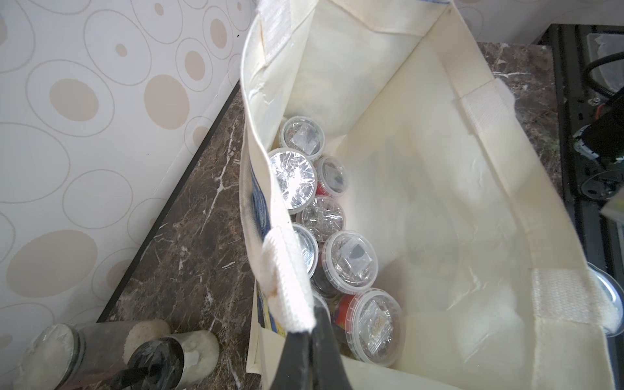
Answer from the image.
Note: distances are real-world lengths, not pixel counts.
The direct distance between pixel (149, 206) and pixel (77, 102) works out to 216mm.
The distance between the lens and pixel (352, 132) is 372mm.
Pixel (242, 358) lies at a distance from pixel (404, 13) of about 463mm.
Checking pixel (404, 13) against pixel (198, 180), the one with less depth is pixel (404, 13).
